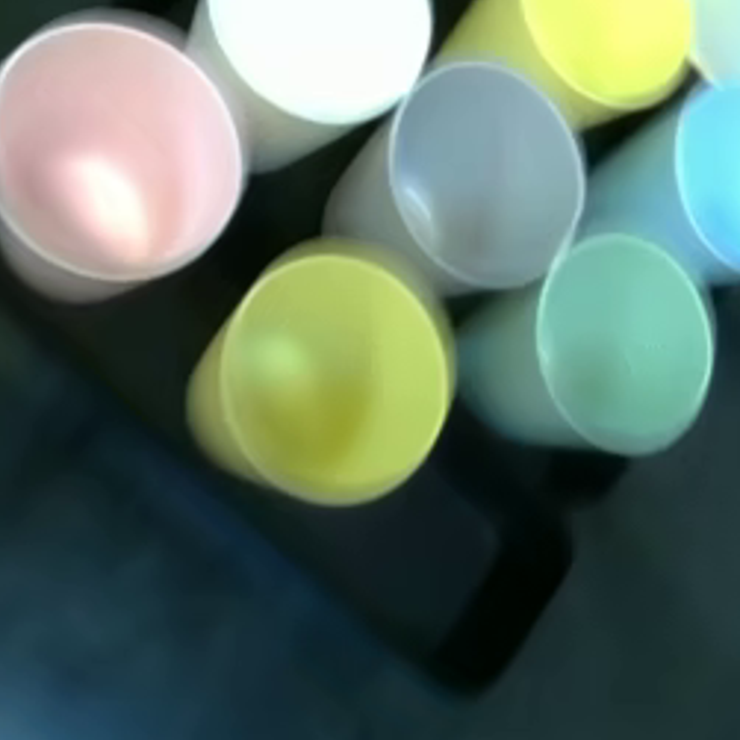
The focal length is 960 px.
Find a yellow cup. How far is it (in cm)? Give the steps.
Position in the image: (319, 405)
Edges: (263, 483), (402, 274)
Size in pixels = sqrt((402 - 263)^2 + (483 - 274)^2) = 251 px
Physical size ≈ 8.1 cm
Distance from the camera = focal length * physical size / size in pixels = 960 * 8.1 / 251 = 31.0 cm
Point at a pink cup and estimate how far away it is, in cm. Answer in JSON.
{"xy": [107, 148], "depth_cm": 30.0}
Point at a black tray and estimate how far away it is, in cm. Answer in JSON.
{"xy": [449, 552], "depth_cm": 40.3}
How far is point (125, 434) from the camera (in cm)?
35.8
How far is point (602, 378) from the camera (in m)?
0.364
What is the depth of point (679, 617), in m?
0.449
